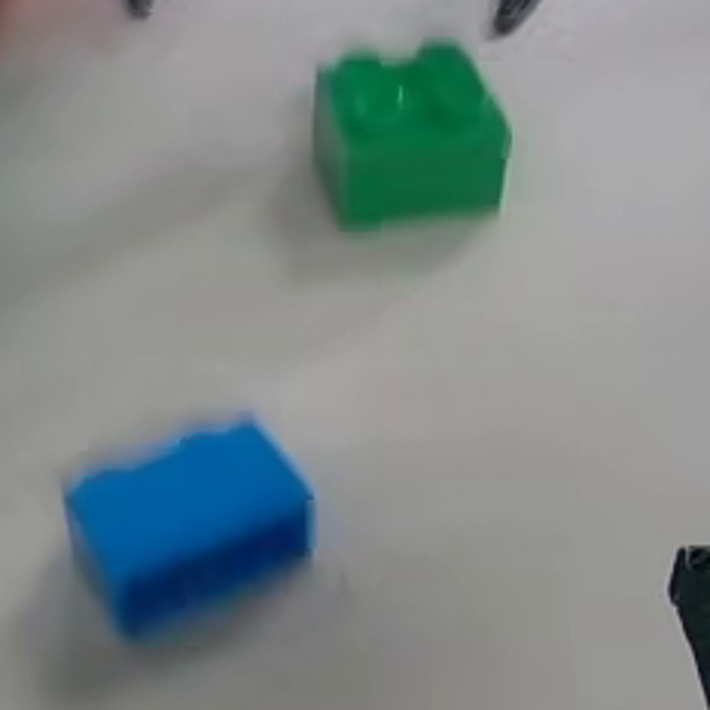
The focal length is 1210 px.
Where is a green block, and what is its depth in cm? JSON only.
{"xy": [412, 135], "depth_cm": 23.1}
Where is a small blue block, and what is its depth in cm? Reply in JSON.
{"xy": [181, 528], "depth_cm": 17.3}
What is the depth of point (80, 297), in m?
0.235
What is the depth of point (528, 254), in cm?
23.3
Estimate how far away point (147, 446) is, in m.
0.206
